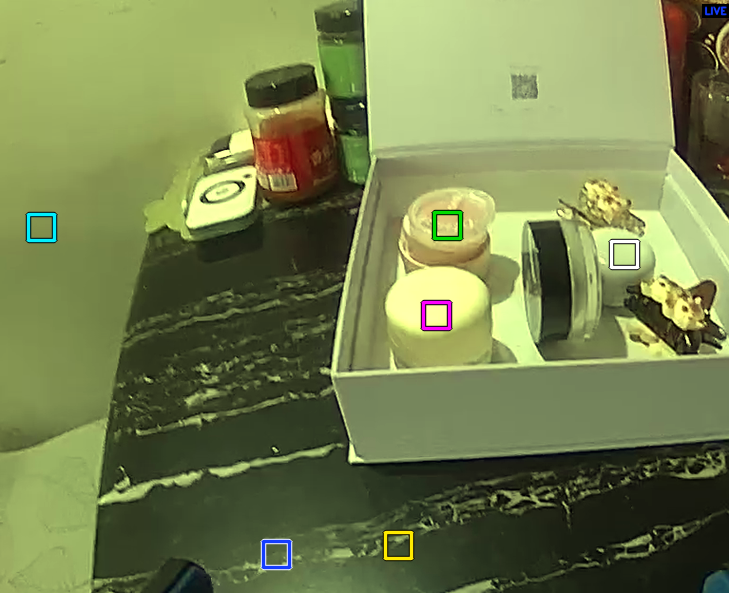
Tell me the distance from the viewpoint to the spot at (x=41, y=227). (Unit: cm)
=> ~60.7 cm
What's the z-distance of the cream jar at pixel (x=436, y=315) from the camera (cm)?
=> ~27.6 cm
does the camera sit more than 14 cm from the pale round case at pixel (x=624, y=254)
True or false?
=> true
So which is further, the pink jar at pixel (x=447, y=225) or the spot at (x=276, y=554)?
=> the pink jar at pixel (x=447, y=225)
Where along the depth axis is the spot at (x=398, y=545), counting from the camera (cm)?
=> ~24.0 cm
